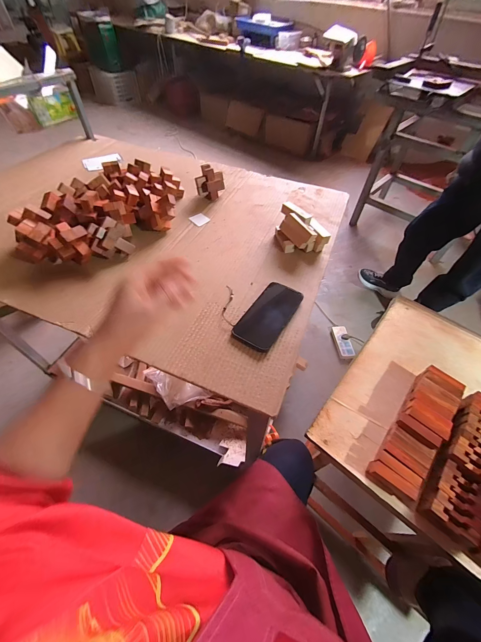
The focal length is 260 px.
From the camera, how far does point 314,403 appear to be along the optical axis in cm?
123.6

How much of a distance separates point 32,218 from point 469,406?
1039mm

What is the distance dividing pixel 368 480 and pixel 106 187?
907mm

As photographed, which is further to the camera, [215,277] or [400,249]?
[400,249]

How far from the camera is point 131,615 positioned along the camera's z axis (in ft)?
0.587

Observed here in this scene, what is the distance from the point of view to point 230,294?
547mm

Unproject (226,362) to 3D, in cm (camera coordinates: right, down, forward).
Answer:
(-2.3, 7.2, 45.2)

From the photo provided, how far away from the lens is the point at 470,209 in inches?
37.99

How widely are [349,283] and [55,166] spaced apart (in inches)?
62.29

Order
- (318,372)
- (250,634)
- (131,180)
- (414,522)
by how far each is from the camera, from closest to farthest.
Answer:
(250,634), (414,522), (131,180), (318,372)

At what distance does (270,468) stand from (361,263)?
1647mm

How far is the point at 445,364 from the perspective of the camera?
0.720 meters

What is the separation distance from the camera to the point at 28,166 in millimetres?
848

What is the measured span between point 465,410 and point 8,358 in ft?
5.494

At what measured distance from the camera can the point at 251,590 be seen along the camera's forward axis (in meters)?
0.236

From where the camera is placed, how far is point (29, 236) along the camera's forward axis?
0.532 metres

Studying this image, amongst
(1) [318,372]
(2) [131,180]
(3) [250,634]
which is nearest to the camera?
(3) [250,634]

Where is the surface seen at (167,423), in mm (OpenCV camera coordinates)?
(-285, 400, 1027)

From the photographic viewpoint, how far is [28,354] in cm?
100.2

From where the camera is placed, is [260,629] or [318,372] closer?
[260,629]

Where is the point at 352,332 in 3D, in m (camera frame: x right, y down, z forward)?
(0.608, 0.060, 1.434)

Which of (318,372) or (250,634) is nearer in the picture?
(250,634)

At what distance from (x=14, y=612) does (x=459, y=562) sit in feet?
2.145
